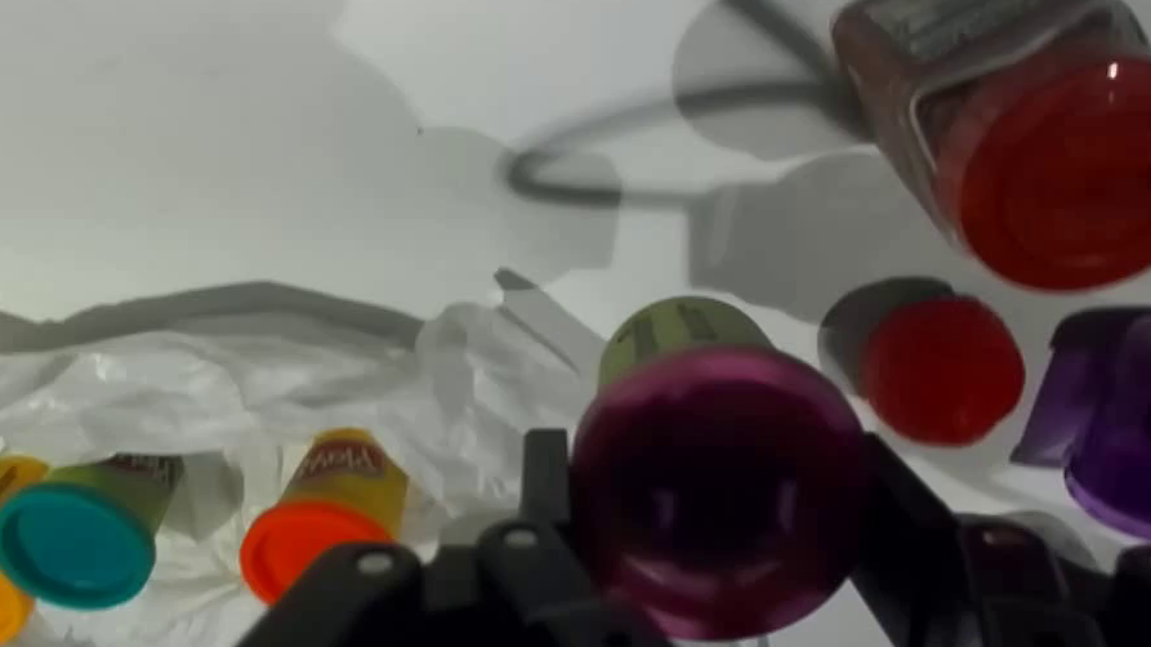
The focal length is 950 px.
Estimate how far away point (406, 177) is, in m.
0.285
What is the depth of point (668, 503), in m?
0.152
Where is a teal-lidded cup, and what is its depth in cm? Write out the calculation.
Location: (72, 529)
Endpoints: (12, 498), (153, 542)
Size in pixels = √((153 − 12)² + (542 − 498)²) = 148 px
Physical size ≈ 4.4 cm
Distance from the camera = focal length × physical size ÷ size in pixels = 950 × 4.4 ÷ 148 = 28.2 cm
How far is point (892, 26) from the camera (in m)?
0.216
